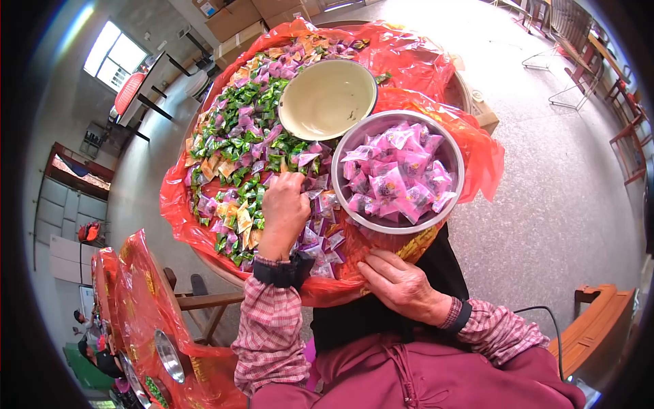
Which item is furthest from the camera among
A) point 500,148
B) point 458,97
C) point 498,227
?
point 498,227

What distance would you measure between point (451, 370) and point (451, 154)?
13.07 inches

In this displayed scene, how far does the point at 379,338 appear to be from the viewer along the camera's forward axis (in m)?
0.32

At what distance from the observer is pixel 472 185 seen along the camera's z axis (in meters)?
0.37

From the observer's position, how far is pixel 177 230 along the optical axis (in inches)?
16.86

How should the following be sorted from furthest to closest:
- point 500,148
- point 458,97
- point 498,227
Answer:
1. point 498,227
2. point 458,97
3. point 500,148

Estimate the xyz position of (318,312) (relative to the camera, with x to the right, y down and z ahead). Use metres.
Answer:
(-0.063, 0.276, 0.493)

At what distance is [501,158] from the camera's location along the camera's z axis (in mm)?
319

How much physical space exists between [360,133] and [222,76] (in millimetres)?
643

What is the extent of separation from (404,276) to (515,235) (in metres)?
0.94

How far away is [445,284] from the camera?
0.37 m

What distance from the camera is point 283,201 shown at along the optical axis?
0.964 ft

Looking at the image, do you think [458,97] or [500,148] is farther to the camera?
[458,97]

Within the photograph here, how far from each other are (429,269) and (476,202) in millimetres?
699

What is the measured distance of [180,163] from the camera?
51.6 centimetres

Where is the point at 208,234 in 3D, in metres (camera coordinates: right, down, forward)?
(-0.338, 0.070, 0.445)

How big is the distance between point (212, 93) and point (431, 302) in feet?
2.96

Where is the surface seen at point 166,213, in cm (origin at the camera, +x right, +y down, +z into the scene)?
(-49.8, 2.1, 43.7)

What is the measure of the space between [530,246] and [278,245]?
1.17 meters

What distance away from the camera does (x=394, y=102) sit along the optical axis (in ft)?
1.35

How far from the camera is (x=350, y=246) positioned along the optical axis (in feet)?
1.20
